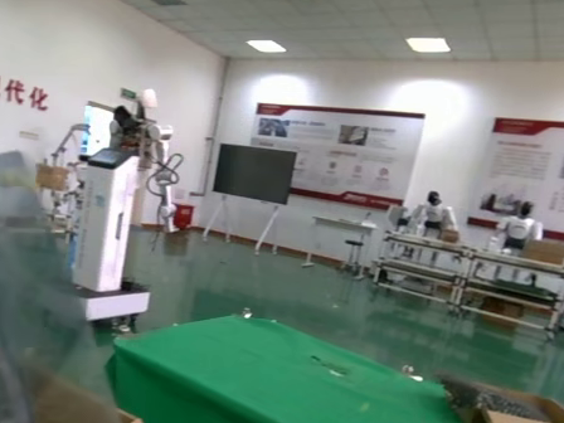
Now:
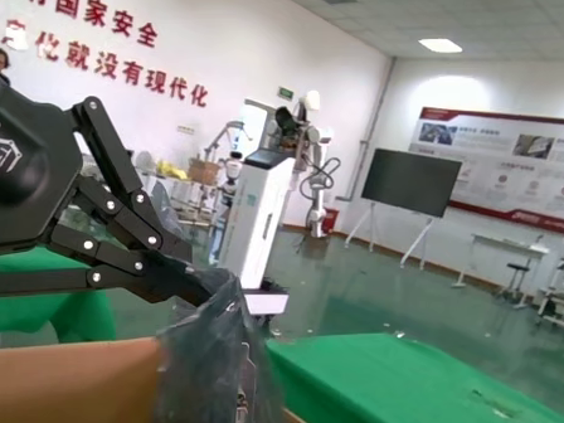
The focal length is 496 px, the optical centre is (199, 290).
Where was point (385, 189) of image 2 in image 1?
[233, 182]
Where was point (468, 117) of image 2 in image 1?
[298, 111]
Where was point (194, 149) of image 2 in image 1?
[40, 154]
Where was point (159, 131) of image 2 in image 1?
[0, 138]
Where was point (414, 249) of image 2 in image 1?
[266, 236]
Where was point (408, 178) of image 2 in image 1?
[253, 170]
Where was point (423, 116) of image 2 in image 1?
[259, 112]
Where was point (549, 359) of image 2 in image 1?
[386, 320]
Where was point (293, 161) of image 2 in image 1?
[137, 159]
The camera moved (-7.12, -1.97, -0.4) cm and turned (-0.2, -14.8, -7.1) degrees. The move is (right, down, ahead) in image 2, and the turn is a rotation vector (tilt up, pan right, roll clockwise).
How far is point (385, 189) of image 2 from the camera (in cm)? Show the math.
Match in image 1: (233, 182)
Lens distortion: small
Without the rotation = (233, 182) rotated by (0.2, 14.8, 7.1) degrees = (381, 188)
Disparity in x = 381 - 385 = -4 px, too small to triangulate
Depth by eye ~ 726.4 cm
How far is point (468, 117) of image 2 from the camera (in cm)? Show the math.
Match in image 1: (298, 111)
Lens distortion: small
Without the rotation = (298, 111) rotated by (0.2, 14.8, 7.1) degrees = (467, 115)
Disparity in y = 115 - 117 = -2 px, too small to triangulate
Depth by eye ~ 679.2 cm
